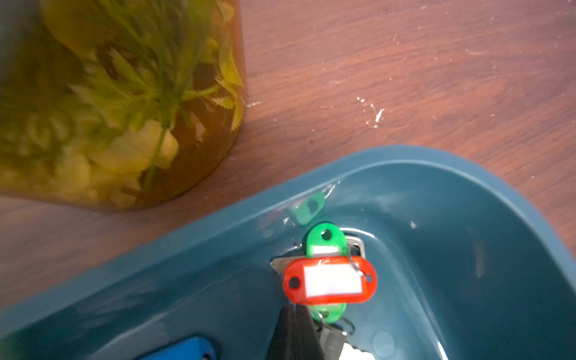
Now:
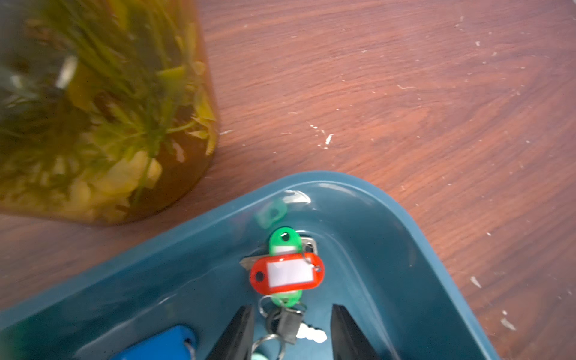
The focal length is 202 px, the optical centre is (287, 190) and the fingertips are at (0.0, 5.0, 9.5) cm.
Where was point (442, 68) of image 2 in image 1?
[524, 29]
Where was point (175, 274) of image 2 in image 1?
[194, 276]
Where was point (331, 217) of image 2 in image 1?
[386, 212]
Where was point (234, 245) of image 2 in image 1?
[263, 243]
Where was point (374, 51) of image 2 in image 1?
[437, 7]
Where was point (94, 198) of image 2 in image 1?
[95, 177]
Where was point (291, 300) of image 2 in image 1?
[333, 314]
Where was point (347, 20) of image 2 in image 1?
out of view
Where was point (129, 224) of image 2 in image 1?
[141, 211]
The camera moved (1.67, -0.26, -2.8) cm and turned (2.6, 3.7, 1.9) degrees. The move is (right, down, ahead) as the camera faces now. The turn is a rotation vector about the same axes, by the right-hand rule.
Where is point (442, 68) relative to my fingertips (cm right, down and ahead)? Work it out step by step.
Match in image 1: (524, 29)
Lens distortion: small
Corrected for the turn = (524, 29) rotated by (-2.6, -3.7, -1.9) degrees = (484, 47)
Shift in x = 484 - 442 = 42 px
Pixels from centre = 484 - 287 = 197 px
Depth = (focal length · move right - pixels from centre · move ahead) / shift = (202 · 1.67 - 197 · (-2.8)) / 42 = (337.34 - (-551.6)) / 42 = 888.94 / 42 = 21.2 cm
Right of the camera ≈ 16.3 cm
Down from the camera ≈ -12.1 cm
Offset = (right, down, depth) - fingertips = (16.3, -12.1, 21.2) - (0.0, 5.0, 9.5) = (16.3, -17.1, 11.7) cm
If I closed now, would that point be between the fingertips? no
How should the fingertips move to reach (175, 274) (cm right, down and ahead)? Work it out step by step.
Match in image 1: (194, 276)
Lens distortion: small
Corrected for the turn = (194, 276) rotated by (-2.6, -3.7, -1.9) degrees = (179, 294)
Shift in y = 294 - 274 = 20 px
Pixels from centre = 294 - 190 = 104 px
Depth = (focal length · move down - pixels from centre · move ahead) / shift = (202 · (-0.26) - 104 · (-2.8)) / 20 = (-52.52 - (-291.2)) / 20 = 238.68 / 20 = 11.9 cm
Right of the camera ≈ -6.6 cm
Down from the camera ≈ 4.6 cm
Offset = (right, down, depth) - fingertips = (-6.6, 4.6, 11.9) - (0.0, 5.0, 9.5) = (-6.6, -0.4, 2.4) cm
If I closed now, would that point be between the fingertips? no
